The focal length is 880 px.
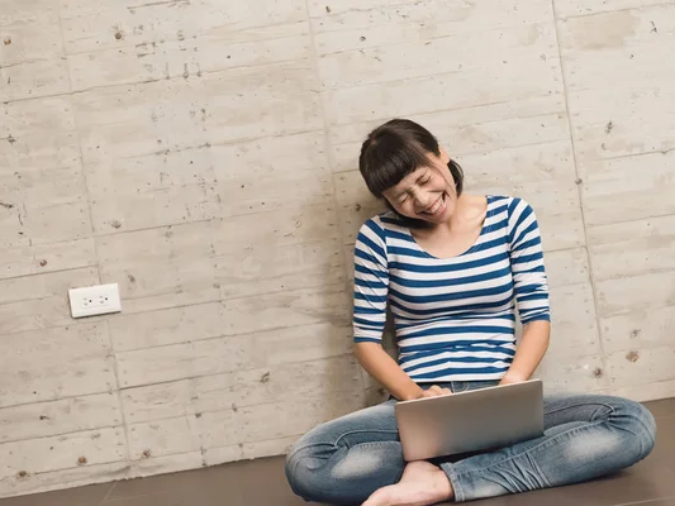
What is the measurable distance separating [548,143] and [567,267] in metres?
0.39

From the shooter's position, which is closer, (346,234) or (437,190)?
(437,190)

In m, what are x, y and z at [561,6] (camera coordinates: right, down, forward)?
(0.69, -0.76, 2.72)

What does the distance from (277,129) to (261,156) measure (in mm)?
98

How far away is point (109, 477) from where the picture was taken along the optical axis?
2812mm

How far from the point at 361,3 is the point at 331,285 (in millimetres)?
881

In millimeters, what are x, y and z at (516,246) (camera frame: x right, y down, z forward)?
(495, -19, 2439)

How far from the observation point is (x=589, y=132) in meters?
2.74

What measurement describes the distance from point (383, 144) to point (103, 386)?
122cm

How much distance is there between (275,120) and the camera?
2750 mm

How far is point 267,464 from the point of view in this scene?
273cm

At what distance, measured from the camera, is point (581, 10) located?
2720 millimetres

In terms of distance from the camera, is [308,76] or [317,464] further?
[308,76]

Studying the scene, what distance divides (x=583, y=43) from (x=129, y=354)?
1721 millimetres

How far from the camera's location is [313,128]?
274 centimetres

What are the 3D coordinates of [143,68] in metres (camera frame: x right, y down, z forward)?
(-0.60, -0.57, 2.75)

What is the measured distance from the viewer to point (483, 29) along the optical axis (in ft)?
8.93

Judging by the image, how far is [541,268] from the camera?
2440 mm

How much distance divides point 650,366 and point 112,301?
1708mm

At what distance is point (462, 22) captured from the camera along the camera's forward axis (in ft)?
8.93

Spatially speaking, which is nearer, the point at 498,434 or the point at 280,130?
the point at 498,434
